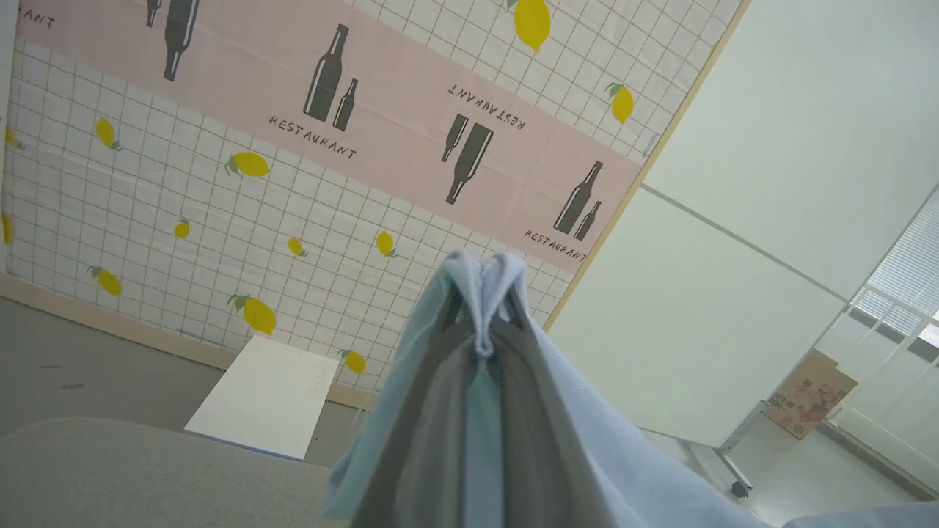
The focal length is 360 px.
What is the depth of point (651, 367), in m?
1.327
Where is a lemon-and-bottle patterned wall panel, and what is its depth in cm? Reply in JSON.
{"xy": [293, 183], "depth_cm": 75.0}
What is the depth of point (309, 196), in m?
0.764
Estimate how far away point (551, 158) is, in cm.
79.9
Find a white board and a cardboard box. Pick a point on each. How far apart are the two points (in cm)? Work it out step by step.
White board: at (264, 396), depth ≈ 75.0 cm
Cardboard box: at (807, 392), depth ≈ 227.4 cm
Difference across the image ≈ 276.8 cm
Depth difference = 227.4 − 75.0 = 152.4 cm
Distance = √(difference across the image² + depth difference²) = √(276.8² + 152.4²) = 316.0 cm
